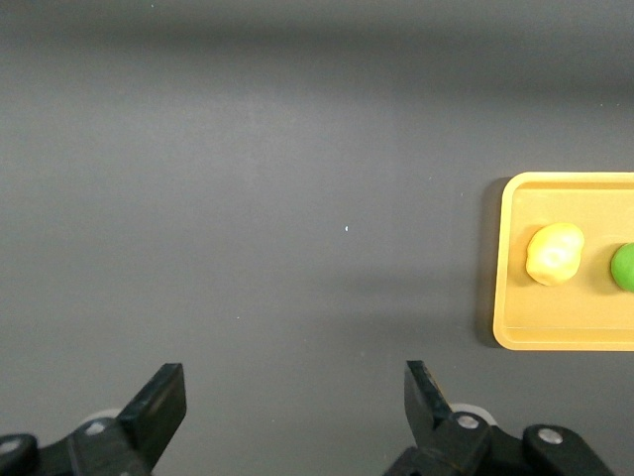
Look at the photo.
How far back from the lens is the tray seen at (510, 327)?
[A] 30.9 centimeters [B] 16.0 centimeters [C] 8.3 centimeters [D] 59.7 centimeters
[D]
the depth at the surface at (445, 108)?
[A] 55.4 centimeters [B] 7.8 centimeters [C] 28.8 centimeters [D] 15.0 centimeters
[A]
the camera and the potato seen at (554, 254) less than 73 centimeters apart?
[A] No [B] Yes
[B]
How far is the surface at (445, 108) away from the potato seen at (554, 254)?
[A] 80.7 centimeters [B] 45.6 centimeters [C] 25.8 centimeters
[C]
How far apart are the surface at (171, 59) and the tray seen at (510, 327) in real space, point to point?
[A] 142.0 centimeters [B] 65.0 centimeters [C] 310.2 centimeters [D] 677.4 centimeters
[B]
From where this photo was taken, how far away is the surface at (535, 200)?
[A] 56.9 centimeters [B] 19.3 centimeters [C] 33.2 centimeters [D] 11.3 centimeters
[A]
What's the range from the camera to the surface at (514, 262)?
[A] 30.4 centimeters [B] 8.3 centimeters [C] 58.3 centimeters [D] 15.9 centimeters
[C]
